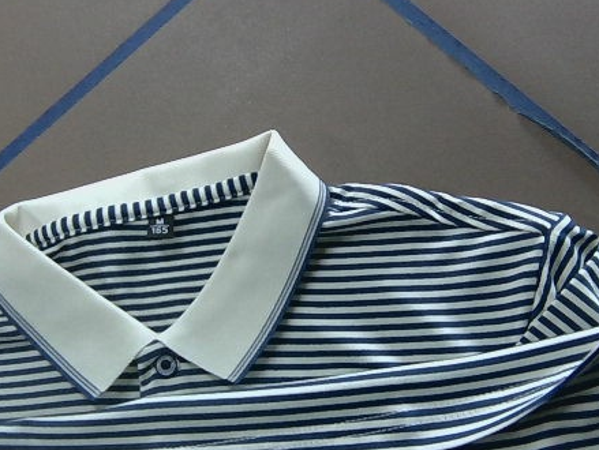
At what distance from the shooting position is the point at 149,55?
37.4 cm

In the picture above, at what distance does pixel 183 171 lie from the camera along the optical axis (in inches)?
13.20

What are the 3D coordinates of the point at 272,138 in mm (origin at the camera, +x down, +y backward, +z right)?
(-45, -329, -14)

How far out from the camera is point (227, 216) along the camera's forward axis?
12.80 inches

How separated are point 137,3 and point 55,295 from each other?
7.33 inches

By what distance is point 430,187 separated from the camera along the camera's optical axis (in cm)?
32.4

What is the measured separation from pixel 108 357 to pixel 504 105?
0.782ft

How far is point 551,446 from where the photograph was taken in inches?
10.70

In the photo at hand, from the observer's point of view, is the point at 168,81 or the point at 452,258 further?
the point at 168,81

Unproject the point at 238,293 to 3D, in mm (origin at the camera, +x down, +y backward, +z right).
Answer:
(34, -310, -30)

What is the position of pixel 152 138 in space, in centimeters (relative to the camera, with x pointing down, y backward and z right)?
(-5.0, -35.8, -8.4)

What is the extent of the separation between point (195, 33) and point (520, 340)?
0.25 metres

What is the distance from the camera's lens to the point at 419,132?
333mm

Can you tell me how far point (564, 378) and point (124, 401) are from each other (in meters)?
0.20

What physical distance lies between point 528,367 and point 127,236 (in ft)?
0.67

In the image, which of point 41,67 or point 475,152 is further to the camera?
point 41,67

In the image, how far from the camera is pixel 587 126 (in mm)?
320

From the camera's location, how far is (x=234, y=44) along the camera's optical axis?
14.43 inches

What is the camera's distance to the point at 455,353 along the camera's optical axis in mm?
290

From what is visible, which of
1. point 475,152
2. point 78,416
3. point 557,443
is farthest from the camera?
point 475,152

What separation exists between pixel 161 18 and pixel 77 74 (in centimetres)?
6.1

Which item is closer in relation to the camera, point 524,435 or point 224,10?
point 524,435

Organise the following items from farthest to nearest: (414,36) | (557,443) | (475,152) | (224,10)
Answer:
(224,10), (414,36), (475,152), (557,443)
